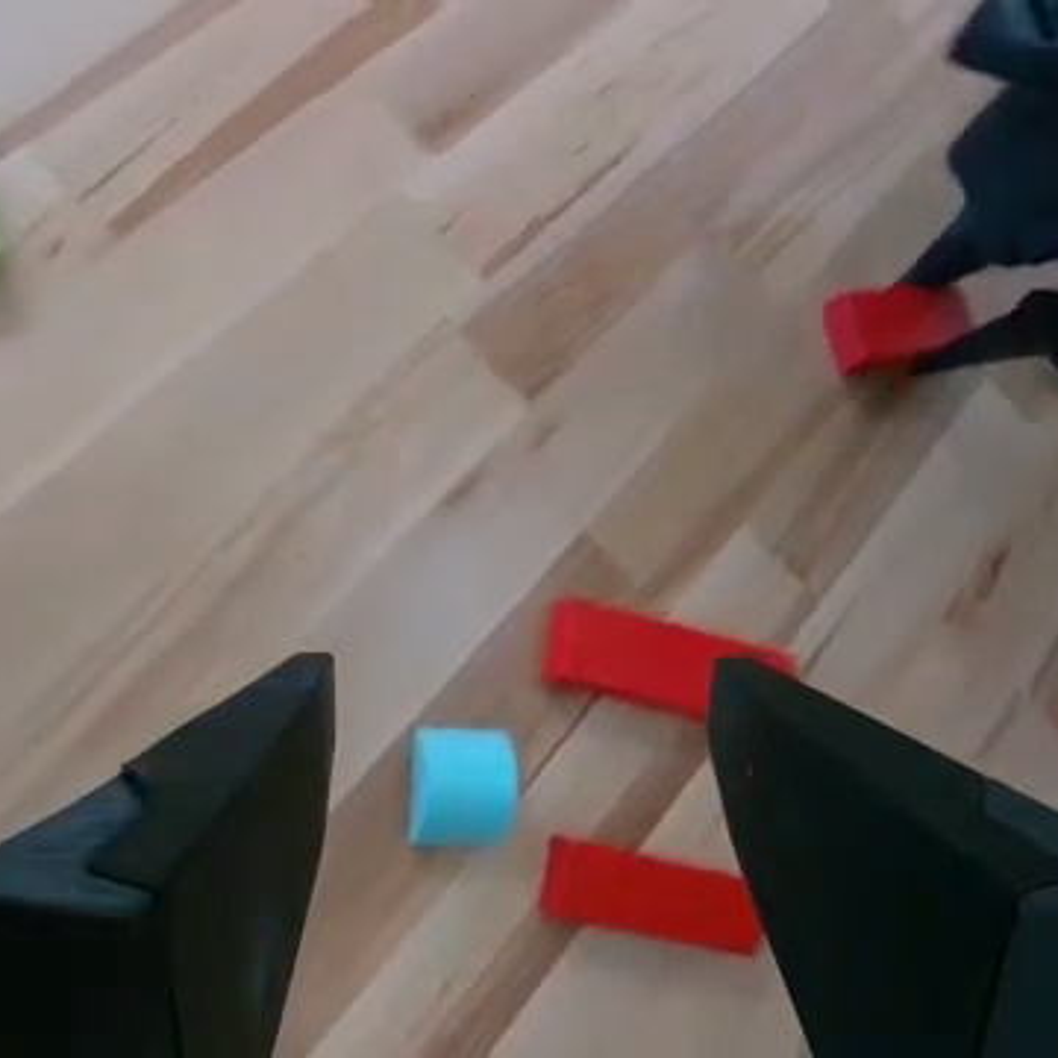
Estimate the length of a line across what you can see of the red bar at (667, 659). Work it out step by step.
Actual span ≈ 2.8 cm
Edges: (656, 706), (675, 626)
Apparent span = sqrt((675 - 656)^2 + (706 - 626)^2) = 82 px
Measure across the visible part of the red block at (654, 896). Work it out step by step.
Actual span ≈ 2.3 cm
Edges: (647, 934), (661, 862)
Apparent span = sqrt((661 - 647)^2 + (934 - 862)^2) = 73 px
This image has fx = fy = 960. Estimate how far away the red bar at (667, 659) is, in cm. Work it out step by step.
Depth = focal length * actual span / apparent span = 960 * 2.8 / 82 = 32.8 cm
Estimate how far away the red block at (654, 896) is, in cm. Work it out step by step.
Depth = focal length * actual span / apparent span = 960 * 2.3 / 73 = 30.2 cm
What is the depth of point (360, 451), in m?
0.320
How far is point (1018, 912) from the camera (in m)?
0.060
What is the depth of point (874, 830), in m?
0.075
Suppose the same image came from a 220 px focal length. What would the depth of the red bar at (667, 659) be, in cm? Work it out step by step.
Depth = focal length * actual span / apparent span = 220 * 2.8 / 82 = 7.5 cm
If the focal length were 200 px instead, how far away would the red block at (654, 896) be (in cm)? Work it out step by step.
Depth = focal length * actual span / apparent span = 200 * 2.3 / 73 = 6.3 cm
